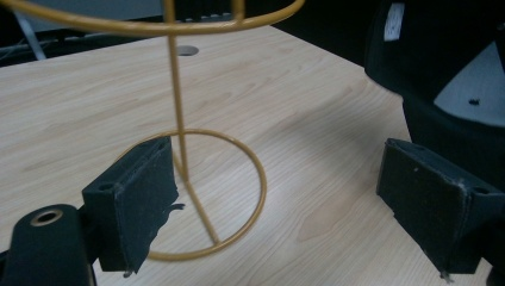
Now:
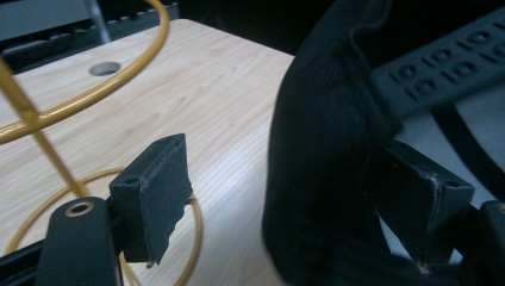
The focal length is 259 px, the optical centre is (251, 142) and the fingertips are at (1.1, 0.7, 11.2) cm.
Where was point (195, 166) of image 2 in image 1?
[262, 140]
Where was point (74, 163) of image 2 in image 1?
[158, 120]
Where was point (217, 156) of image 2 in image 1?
[281, 135]
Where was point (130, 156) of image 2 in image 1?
[205, 122]
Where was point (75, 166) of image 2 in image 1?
[159, 122]
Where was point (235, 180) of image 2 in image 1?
[297, 158]
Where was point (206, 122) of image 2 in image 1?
[273, 106]
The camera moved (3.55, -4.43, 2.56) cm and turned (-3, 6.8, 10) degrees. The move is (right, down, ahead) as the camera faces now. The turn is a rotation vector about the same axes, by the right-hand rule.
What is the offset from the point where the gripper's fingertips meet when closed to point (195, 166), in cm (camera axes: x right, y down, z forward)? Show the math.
Match in image 1: (262, 140)
Lens distortion: small
With the camera's turn undone = (262, 140) rotated by (3, -6.8, -10) degrees = (230, 127)
Parallax in y = 127 - 166 = -39 px
Pixels from centre = 127 - 142 = -15 px
Depth = (focal length * move down - pixels from centre * move ahead) / parallax = (259 * (-4.43) - (-15) * 2.56) / (-39) = (-1147.37 - (-38.4)) / (-39) = -1108.97 / (-39) = 28.4 cm
Right of the camera = (x - centre x) * depth / focal length = (195 - 251) * 28.4 / 259 = -6.1 cm
Down from the camera = (y - centre y) * depth / focal length = (166 - 142) * 28.4 / 259 = 2.6 cm
From the fingertips = (right, down, depth) - fingertips = (-6.1, 2.6, 28.4) - (1.1, 0.7, 11.2) = (-7.2, 1.9, 17.2) cm
Would closing now pinch that exact spot? no
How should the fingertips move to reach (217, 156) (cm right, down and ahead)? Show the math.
Match in image 1: (281, 135)
Lens distortion: small
With the camera's turn undone = (281, 135) rotated by (3, -6.8, -10) degrees = (247, 119)
Parallax in y = 119 - 156 = -37 px
Pixels from centre = 119 - 142 = -23 px
Depth = (focal length * move down - pixels from centre * move ahead) / parallax = (259 * (-4.43) - (-23) * 2.56) / (-37) = (-1147.37 - (-58.88)) / (-37) = -1088.49 / (-37) = 29.4 cm
Right of the camera = (x - centre x) * depth / focal length = (217 - 251) * 29.4 / 259 = -3.9 cm
Down from the camera = (y - centre y) * depth / focal length = (156 - 142) * 29.4 / 259 = 1.6 cm
From the fingertips = (right, down, depth) - fingertips = (-3.9, 1.6, 29.4) - (1.1, 0.7, 11.2) = (-5.0, 0.9, 18.2) cm
Would closing now pinch that exact spot? no
